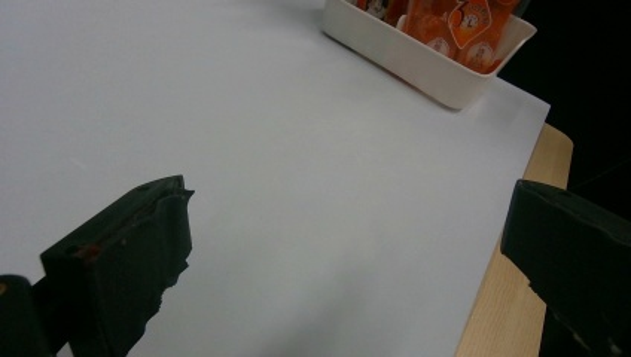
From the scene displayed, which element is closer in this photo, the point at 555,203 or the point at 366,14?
the point at 555,203

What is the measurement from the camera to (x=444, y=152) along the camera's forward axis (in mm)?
306

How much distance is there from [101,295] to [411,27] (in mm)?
388

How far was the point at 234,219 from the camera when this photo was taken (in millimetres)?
186

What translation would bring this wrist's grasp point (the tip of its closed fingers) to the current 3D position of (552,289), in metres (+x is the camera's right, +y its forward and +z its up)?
(0.042, -0.041, -0.018)

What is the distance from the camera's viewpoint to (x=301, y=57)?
0.358 m

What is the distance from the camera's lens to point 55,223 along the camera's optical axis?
0.506 feet

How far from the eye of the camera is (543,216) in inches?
2.95

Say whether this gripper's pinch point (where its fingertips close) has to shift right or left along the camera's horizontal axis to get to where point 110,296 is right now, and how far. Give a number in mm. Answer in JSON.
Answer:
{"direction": "left", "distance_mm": 48}

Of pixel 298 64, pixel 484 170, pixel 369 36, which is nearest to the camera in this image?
pixel 484 170

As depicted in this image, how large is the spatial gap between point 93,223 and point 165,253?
1.8 cm

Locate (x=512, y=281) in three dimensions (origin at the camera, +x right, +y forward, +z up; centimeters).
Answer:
(15.1, 24.3, -7.9)

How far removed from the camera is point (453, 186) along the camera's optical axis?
272 mm

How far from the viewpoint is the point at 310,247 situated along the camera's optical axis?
18.8cm

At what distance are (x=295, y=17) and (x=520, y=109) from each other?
333 millimetres

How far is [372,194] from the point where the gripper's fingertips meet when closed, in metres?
0.127

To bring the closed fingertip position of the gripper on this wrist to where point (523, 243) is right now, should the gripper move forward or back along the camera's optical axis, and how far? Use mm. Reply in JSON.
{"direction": "back", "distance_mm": 32}

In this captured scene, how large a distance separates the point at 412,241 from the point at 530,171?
236 mm

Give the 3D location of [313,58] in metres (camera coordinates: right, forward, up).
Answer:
(-0.001, 0.365, 0.135)

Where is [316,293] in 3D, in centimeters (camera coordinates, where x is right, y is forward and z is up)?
(0.1, 16.9, -6.1)

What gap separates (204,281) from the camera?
15.6 cm

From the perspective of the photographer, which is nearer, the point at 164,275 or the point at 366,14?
the point at 164,275

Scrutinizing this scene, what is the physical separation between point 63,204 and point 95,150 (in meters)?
0.041

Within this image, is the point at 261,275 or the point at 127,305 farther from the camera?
the point at 261,275

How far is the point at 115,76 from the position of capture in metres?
0.244

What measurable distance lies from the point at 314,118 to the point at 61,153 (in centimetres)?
18.0

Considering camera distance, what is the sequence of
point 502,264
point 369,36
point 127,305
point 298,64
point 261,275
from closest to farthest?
point 127,305, point 261,275, point 502,264, point 298,64, point 369,36
